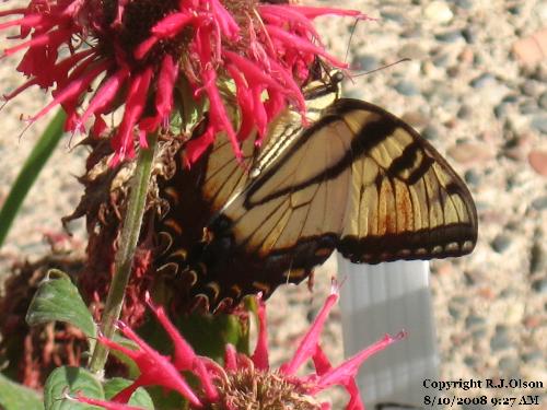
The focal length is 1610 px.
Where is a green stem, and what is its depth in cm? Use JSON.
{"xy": [125, 250], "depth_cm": 36.1}
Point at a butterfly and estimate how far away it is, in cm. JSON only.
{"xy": [311, 200], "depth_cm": 45.8}
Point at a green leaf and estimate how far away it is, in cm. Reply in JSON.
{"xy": [60, 304], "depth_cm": 36.7}
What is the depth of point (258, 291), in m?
0.44
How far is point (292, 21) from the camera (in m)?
0.36
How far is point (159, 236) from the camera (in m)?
0.43
